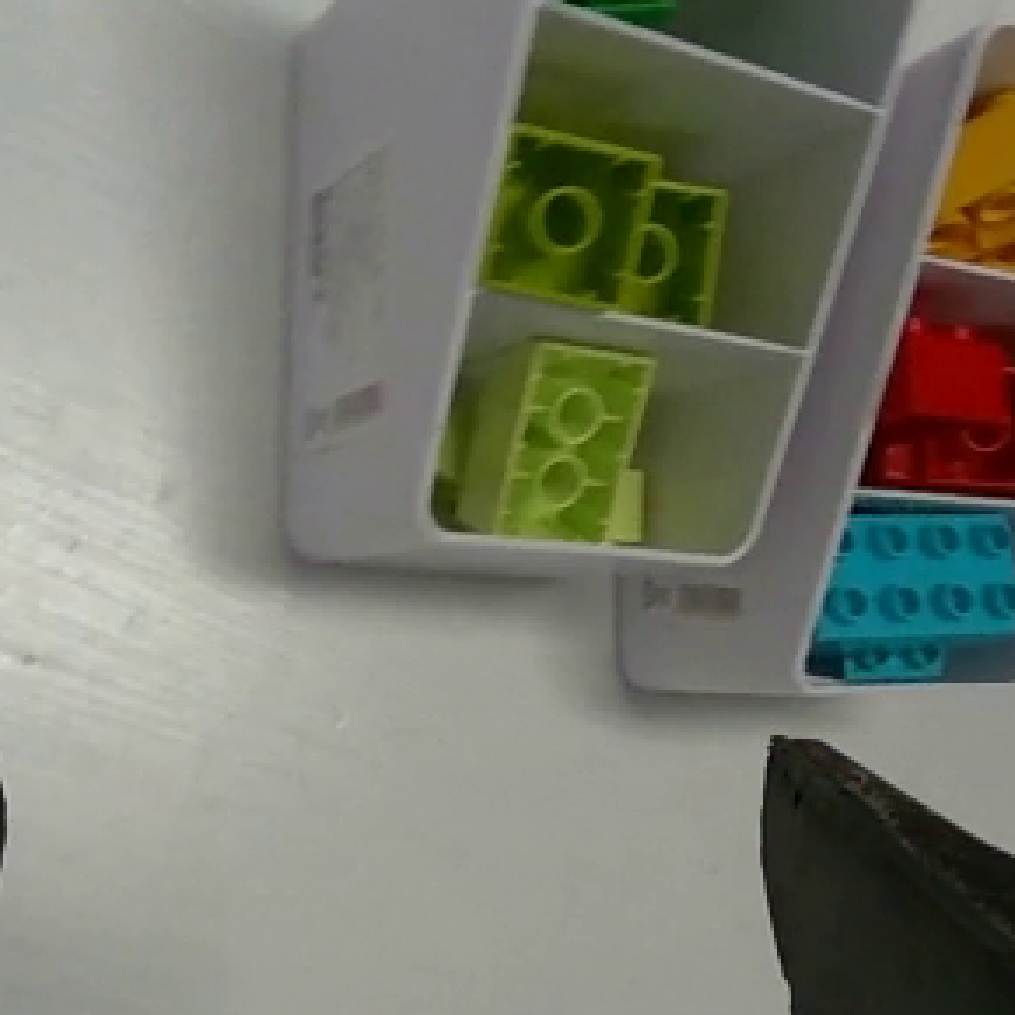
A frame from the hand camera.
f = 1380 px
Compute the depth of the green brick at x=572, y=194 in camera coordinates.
approximately 27 cm
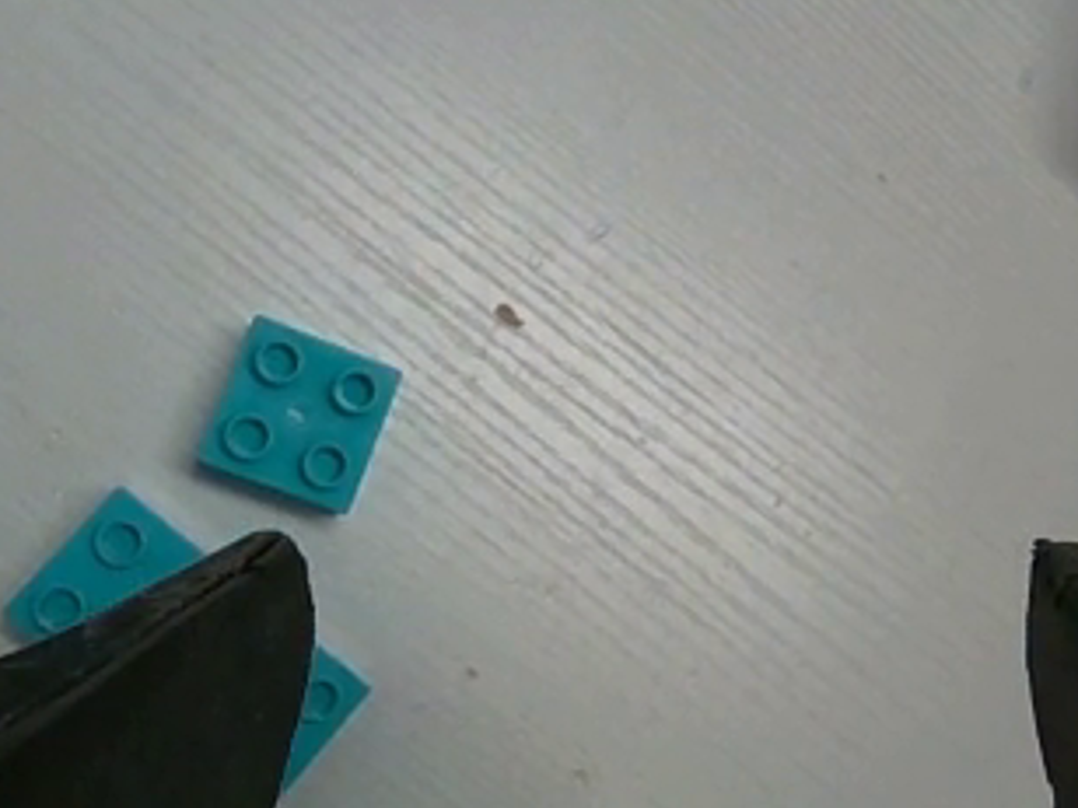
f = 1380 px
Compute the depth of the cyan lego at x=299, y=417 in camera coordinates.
approximately 28 cm
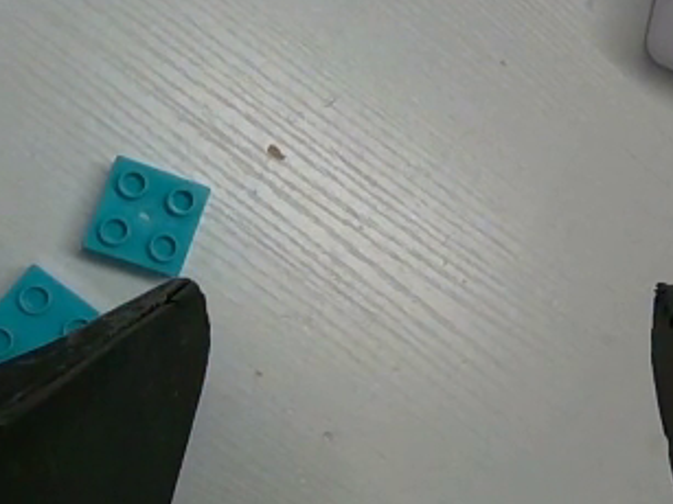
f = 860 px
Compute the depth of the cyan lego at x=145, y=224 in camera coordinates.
approximately 28 cm
